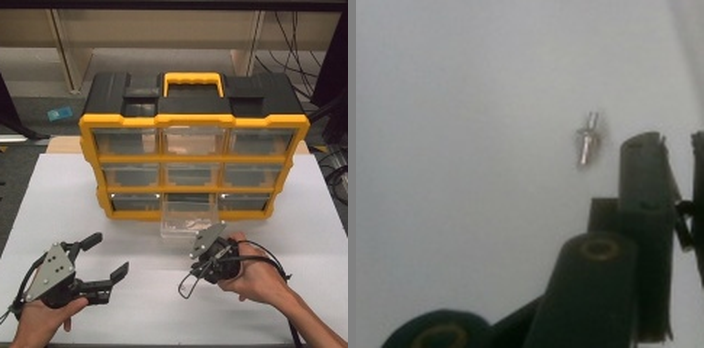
What's the distance to the screw at column 588, row 142 from the camera position in meters?
0.156 meters
Say how far the screw at column 588, row 142 is from pixel column 693, row 49. In meters, please.
0.049 meters
Distance from camera to pixel column 491, row 208: does it exceed 0.083 meters? Write 1 for yes and 0 for no.
1
I'm checking: pixel column 469, row 181 further than 0.4 meters from the camera? Write 1 for yes and 0 for no.
0
Range to pixel column 504, row 303 in meters?
0.153 meters
What's the camera's distance to pixel column 693, row 49 in meters?
0.156 meters
